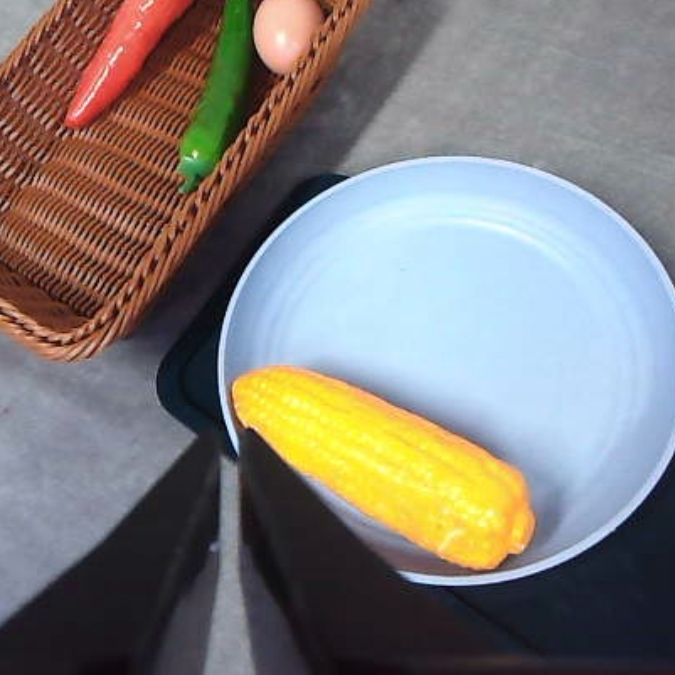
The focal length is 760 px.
Hey, can you tell me whether the basket at [56, 228] is closer to the camera or farther from it than the tray at [659, 591]? farther
in terms of distance from the camera, is the corn farther or closer than the basket at [56, 228]? closer
On the image's horizontal axis, does the egg fall left or right of the tray at [659, 591]? left
The plate at [472, 288] doesn't move. Which way, right or left, does the egg need to travel in the image to reach it? right
What displacement of the plate at [472, 288], in camera-frame left/right, up/down and forward/back, would make it coincide with the corn at [416, 477]? Use meters. Round it. Positive means right and down and forward. (-0.05, +0.07, -0.08)
If the robot picked up the plate at [472, 288] and carried it over to the egg, would it move up or down in the image? up
To get to the basket at [56, 228] in this view, which way must the tray at [659, 591] slide, left or right? left
In this gripper camera view, is the corn narrow enough to fit between fingers that open to 0.02 m? Return a boolean. false
